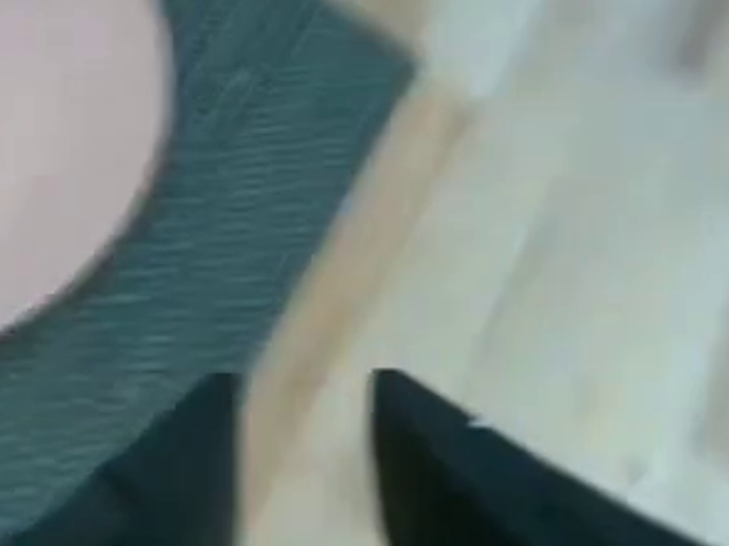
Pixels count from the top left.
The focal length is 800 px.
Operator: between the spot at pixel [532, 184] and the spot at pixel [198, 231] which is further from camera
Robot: spot at pixel [532, 184]
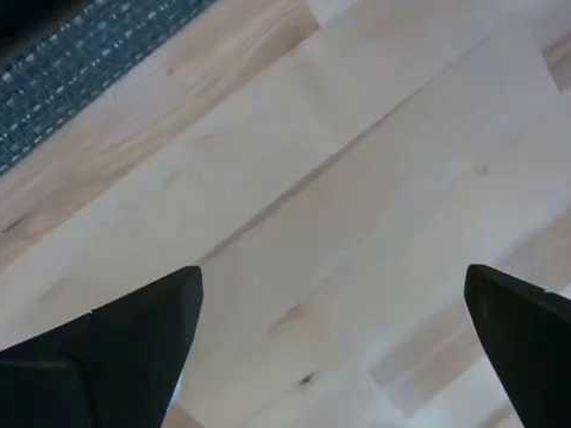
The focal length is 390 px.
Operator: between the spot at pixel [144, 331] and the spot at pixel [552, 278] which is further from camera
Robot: spot at pixel [552, 278]
